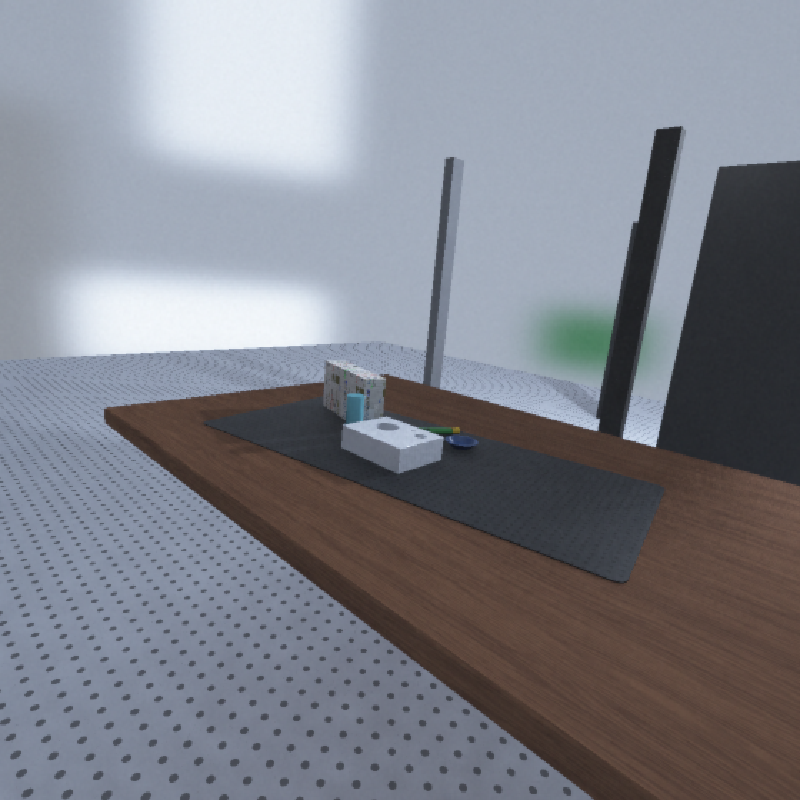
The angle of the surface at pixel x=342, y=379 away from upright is 1 deg.
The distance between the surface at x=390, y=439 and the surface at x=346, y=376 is 20.8 cm.
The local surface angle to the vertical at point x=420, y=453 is 0 deg.
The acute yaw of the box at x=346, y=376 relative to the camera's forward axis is 33 deg.
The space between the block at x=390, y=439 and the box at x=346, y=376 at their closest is 3.8 cm.
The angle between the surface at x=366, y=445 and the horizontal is 89 deg.
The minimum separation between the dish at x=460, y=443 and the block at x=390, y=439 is 4.7 cm.
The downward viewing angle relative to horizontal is 14 deg.
